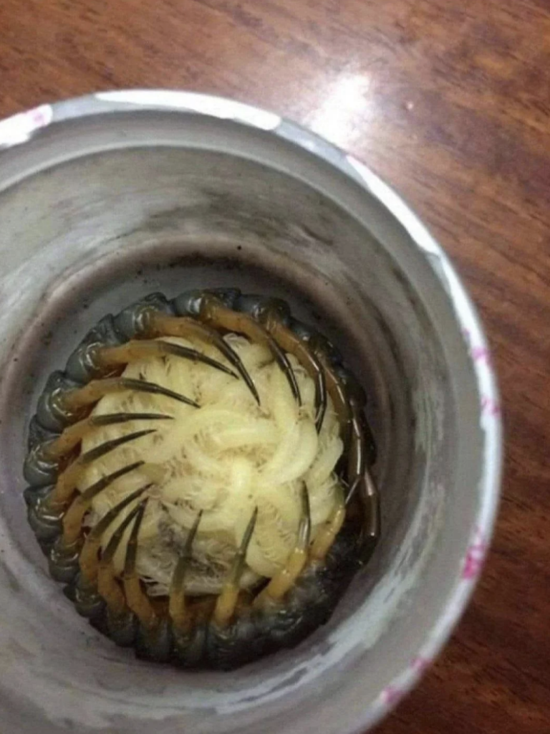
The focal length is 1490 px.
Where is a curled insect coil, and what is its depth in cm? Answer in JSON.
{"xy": [203, 478], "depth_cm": 19.7}
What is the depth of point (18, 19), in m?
0.209
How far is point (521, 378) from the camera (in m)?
0.204
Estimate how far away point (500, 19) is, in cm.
20.7
